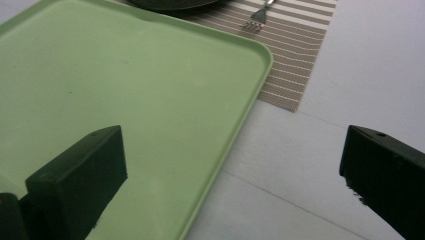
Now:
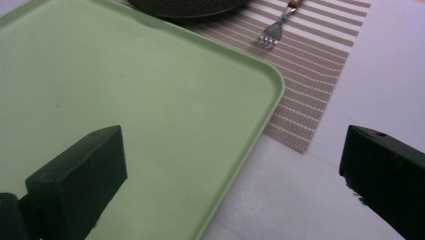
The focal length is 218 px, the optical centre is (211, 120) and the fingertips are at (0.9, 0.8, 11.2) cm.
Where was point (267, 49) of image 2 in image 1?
[255, 32]
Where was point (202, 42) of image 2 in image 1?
[197, 29]
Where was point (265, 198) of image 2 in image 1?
[265, 149]
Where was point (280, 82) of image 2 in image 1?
[268, 56]
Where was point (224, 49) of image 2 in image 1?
[216, 33]
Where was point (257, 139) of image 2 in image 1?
[252, 104]
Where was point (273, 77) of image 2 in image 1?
[262, 53]
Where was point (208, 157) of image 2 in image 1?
[212, 121]
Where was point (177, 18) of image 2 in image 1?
[172, 10]
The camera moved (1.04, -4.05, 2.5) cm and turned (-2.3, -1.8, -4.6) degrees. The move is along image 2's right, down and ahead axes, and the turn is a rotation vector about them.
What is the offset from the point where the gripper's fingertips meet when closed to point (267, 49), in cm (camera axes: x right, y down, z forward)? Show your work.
In image 1: (255, 32)
Lens distortion: small
With the camera's turn undone = (255, 32) rotated by (2.3, 1.8, 4.6) degrees = (270, 25)
Disparity in y = 25 − 49 = -24 px
Pixels from centre = 25 − 120 = -95 px
Depth = (focal length × move down − pixels from centre × move ahead) ÷ disparity = (218 × (-4.05) − (-95) × 2.5) ÷ (-24) = (-882.9 − (-237.5)) ÷ (-24) = -645.4 ÷ (-24) = 26.9 cm
Right of the camera = (x − centre x) × depth ÷ focal length = (267 − 211) × 26.9 ÷ 218 = 6.9 cm
Down from the camera = (y − centre y) × depth ÷ focal length = (49 − 120) × 26.9 ÷ 218 = -8.8 cm
Offset = (right, down, depth) − fingertips = (6.9, -8.8, 26.9) − (0.9, 0.8, 11.2) = (6.0, -9.6, 15.7) cm
Between the fingers? no
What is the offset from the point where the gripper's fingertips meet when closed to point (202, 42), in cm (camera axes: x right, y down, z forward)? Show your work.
In image 1: (197, 29)
Lens distortion: small
With the camera's turn undone = (197, 29) rotated by (2.3, 1.8, 4.6) degrees = (211, 18)
Disparity in y = 18 − 42 = -24 px
Pixels from centre = 18 − 120 = -102 px
Depth = (focal length × move down − pixels from centre × move ahead) ÷ disparity = (218 × (-4.05) − (-102) × 2.5) ÷ (-24) = (-882.9 − (-255)) ÷ (-24) = -627.9 ÷ (-24) = 26.2 cm
Right of the camera = (x − centre x) × depth ÷ focal length = (202 − 211) × 26.2 ÷ 218 = -1.1 cm
Down from the camera = (y − centre y) × depth ÷ focal length = (42 − 120) × 26.2 ÷ 218 = -9.4 cm
Offset = (right, down, depth) − fingertips = (-1.1, -9.4, 26.2) − (0.9, 0.8, 11.2) = (-2.0, -10.2, 15.0) cm
Between the fingers? no
